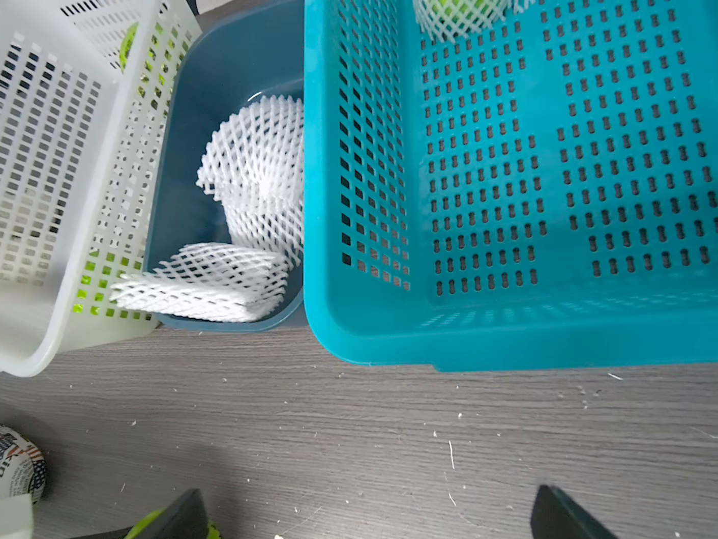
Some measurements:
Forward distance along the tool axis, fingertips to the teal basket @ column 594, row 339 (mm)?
41 mm.
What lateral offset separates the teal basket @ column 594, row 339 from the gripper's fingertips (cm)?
Right by 7.5 cm.
